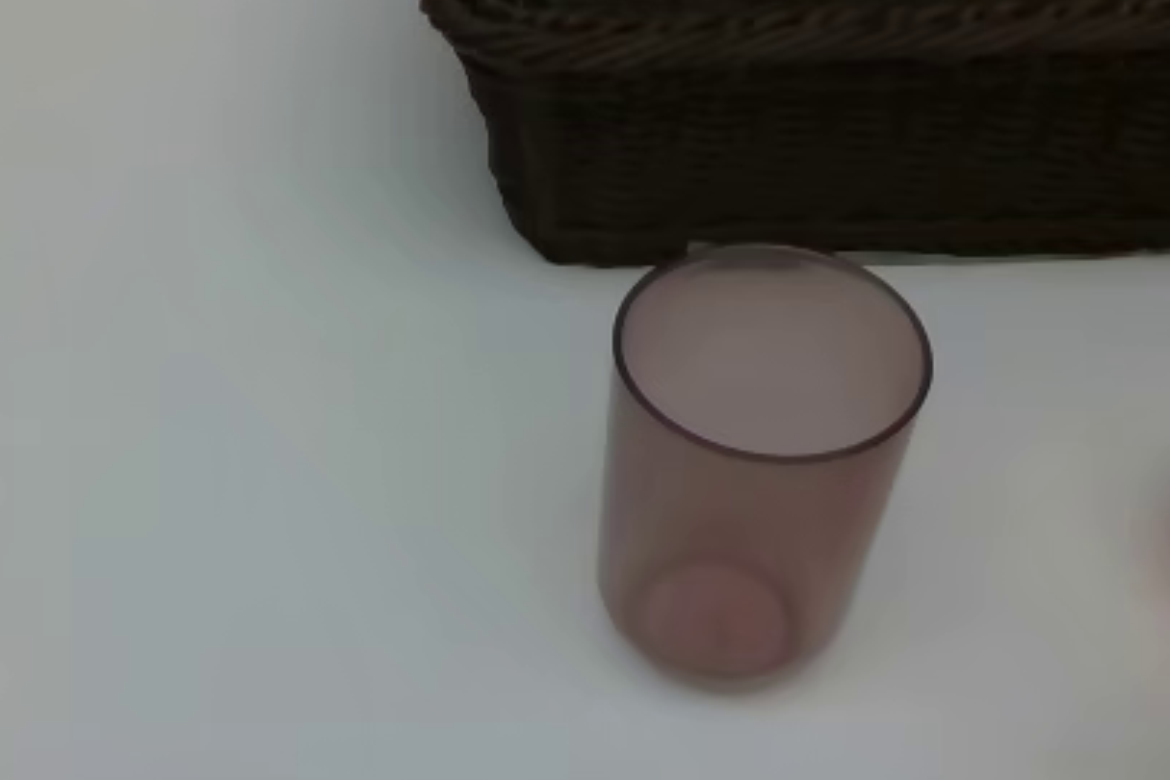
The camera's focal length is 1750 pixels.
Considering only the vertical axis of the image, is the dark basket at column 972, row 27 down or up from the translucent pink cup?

up

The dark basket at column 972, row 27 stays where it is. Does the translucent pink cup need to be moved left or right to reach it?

right

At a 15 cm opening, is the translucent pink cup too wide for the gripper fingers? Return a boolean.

false

